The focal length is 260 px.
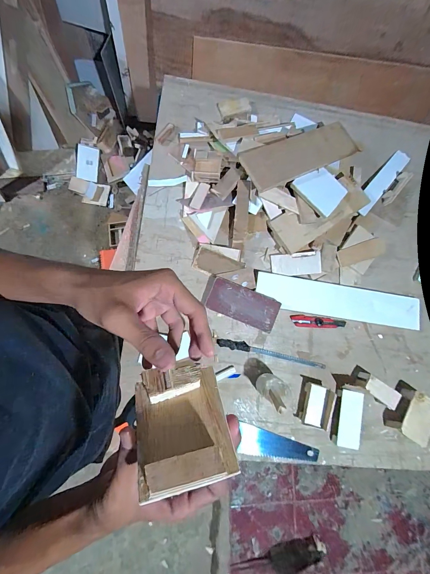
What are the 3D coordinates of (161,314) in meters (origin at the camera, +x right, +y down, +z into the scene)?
(-0.059, 0.030, 0.292)

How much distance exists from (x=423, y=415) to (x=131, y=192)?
153.5 cm

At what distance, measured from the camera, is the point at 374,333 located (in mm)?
782

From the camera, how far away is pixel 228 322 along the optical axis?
0.74m

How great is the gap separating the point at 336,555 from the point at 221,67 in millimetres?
2169

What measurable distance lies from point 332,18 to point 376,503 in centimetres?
205.1

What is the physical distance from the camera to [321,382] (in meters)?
0.73

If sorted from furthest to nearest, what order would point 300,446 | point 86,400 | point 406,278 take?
point 406,278
point 300,446
point 86,400

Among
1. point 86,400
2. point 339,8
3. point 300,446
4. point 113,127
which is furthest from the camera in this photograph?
point 113,127

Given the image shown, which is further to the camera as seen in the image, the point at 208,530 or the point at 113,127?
the point at 113,127

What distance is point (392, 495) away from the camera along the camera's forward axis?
121.1cm

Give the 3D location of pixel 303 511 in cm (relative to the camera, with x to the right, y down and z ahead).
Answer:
(39.6, 100.7, 118.7)

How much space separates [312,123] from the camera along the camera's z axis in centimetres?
86.9

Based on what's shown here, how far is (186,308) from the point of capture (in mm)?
263

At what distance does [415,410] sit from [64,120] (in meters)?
1.91

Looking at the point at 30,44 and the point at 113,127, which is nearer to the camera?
the point at 30,44

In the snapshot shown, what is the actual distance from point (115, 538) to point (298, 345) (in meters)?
1.28

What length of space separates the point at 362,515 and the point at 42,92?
8.084 ft

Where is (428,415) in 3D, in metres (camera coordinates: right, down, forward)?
(0.558, 0.336, 0.691)

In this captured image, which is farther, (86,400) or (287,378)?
(287,378)

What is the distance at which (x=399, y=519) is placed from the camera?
119.3cm

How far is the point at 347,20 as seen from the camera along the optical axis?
1.03 metres

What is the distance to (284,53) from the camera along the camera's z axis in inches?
43.61
